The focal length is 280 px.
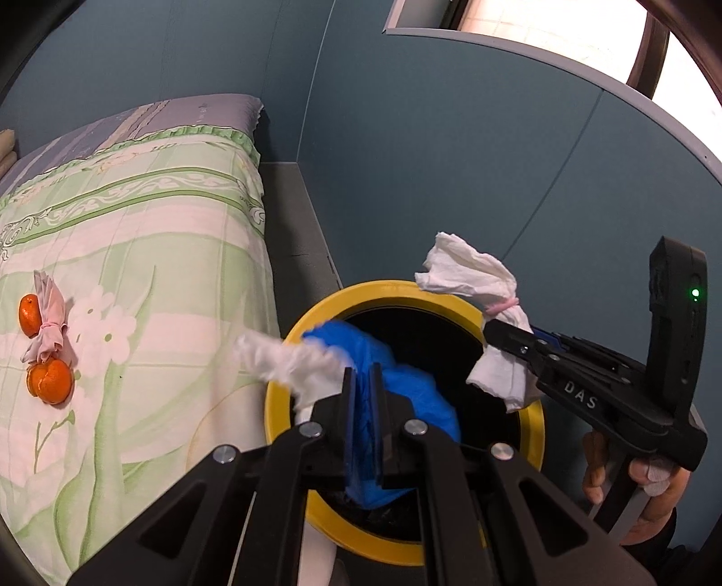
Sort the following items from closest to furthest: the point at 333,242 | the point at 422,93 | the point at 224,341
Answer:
the point at 224,341, the point at 422,93, the point at 333,242

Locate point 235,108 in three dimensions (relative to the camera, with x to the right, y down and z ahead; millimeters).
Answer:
(-505, -799, 823)

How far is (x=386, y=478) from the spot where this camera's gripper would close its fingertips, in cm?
6.9

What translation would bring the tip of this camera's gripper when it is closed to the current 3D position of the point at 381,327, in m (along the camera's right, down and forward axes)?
(0.022, -0.011, 0.176)

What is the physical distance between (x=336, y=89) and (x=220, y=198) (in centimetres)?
88.9

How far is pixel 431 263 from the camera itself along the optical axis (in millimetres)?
195

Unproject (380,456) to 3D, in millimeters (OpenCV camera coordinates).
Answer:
(5, 42, 69)

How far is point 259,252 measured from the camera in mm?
384

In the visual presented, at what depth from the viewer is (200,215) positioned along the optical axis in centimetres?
31.7

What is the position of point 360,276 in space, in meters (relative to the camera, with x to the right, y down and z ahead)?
(-0.001, -0.093, 0.856)

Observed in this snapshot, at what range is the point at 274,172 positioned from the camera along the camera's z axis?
4.682 feet

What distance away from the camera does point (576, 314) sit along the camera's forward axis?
0.265m

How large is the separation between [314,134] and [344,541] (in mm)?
1470

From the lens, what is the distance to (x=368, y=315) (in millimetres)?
284

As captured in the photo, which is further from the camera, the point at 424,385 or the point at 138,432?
the point at 138,432

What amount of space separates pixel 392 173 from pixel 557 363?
612 millimetres

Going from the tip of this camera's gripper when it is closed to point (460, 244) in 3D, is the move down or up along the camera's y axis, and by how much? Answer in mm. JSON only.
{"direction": "up", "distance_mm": 79}

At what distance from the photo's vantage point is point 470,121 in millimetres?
365

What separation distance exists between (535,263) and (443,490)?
13.95 inches

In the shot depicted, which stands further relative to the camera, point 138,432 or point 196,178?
point 196,178

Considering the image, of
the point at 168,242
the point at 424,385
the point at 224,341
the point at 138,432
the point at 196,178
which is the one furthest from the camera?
the point at 196,178

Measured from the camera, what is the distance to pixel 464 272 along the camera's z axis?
18.7 centimetres

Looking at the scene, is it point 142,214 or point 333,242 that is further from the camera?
point 333,242

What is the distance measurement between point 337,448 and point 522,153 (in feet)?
1.344

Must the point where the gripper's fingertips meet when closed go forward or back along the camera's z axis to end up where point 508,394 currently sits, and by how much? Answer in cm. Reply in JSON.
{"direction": "forward", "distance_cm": 2.3}

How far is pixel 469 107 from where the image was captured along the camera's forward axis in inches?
13.97

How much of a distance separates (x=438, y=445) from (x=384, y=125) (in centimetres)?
74.7
